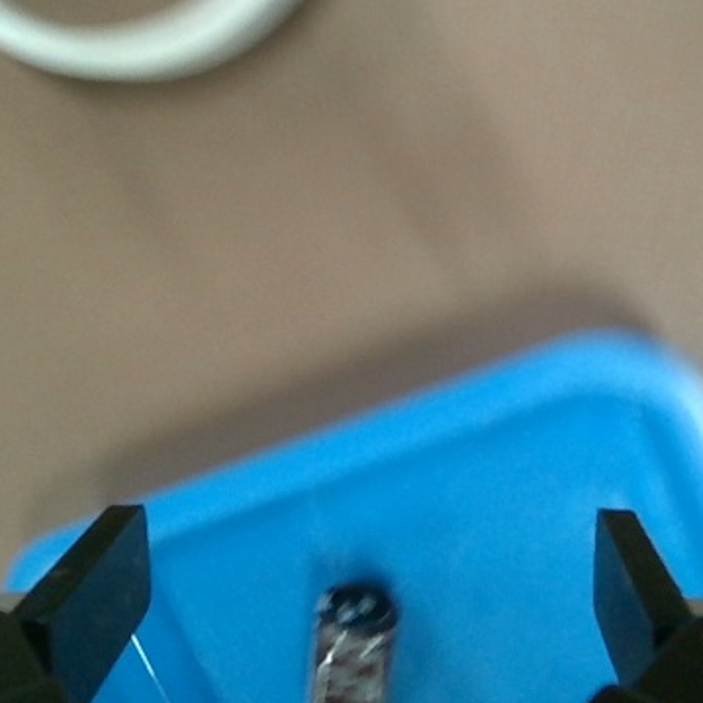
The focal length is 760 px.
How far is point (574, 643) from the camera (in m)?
0.27
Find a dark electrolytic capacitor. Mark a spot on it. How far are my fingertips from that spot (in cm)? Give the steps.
Where the fingertips would meet: pixel (371, 549), depth ≈ 16.4 cm
Dark electrolytic capacitor: pixel (355, 635), depth ≈ 27.4 cm
Ahead = object depth − fingertip depth = 27.4 − 16.4 = 11.0 cm
Right of the fingertips ≈ -1.3 cm
Down from the fingertips ≈ 7.3 cm
Distance = √(ahead² + right² + down²) = √(11.0² + (-1.3)² + 7.3²) = 13.3 cm
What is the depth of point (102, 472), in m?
0.29
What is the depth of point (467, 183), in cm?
25.1
